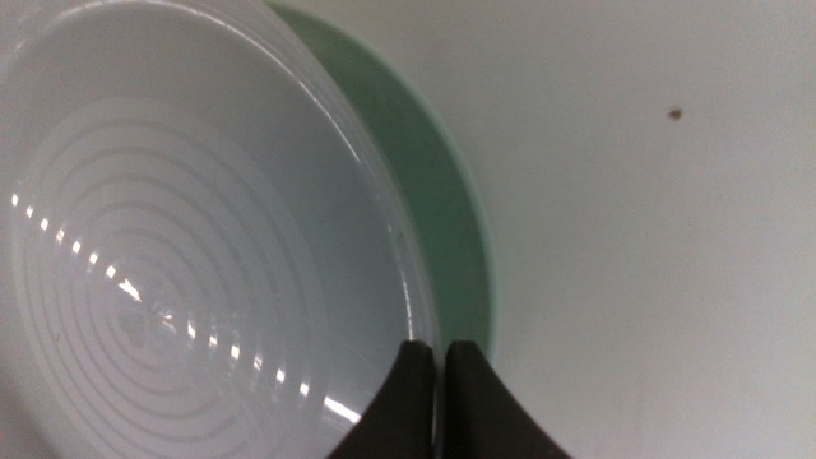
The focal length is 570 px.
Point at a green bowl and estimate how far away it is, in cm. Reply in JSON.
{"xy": [446, 217], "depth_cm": 17.8}
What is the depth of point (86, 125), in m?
0.147
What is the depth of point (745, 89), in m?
0.147
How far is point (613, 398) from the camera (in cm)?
16.7
